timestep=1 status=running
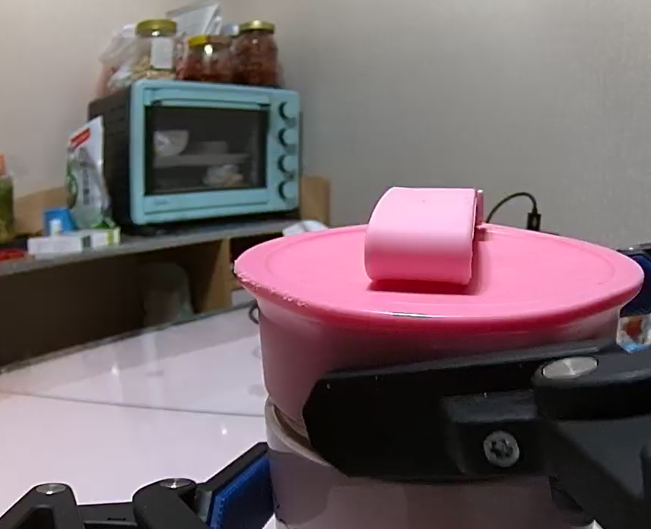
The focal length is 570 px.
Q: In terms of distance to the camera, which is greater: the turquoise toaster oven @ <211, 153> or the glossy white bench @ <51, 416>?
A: The turquoise toaster oven.
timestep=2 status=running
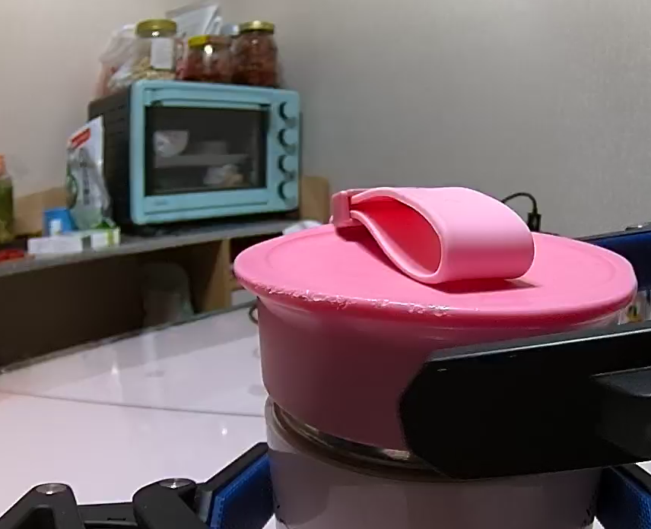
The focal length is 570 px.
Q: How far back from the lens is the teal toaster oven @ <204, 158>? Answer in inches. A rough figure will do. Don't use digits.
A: Forty-seven inches.
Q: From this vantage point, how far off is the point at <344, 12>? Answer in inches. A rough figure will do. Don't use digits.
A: Forty-eight inches.
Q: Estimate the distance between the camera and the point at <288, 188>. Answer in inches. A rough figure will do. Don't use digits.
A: Fifty-one inches.
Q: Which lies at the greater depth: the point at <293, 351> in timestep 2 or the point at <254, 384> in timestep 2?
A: The point at <254, 384> in timestep 2.
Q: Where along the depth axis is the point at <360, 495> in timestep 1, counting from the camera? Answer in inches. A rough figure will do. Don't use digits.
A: Three inches.
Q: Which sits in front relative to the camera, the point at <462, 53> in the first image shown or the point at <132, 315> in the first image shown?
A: The point at <462, 53> in the first image shown.
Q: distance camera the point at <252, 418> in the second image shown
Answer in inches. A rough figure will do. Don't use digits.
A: Fifteen inches.
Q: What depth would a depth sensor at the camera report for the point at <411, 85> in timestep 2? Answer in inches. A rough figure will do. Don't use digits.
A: Forty-four inches.
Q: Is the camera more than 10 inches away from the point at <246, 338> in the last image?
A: Yes.
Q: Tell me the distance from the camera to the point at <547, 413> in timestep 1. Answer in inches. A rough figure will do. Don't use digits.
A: Three inches.
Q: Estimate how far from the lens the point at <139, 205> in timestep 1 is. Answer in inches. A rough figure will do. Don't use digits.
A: Forty-two inches.
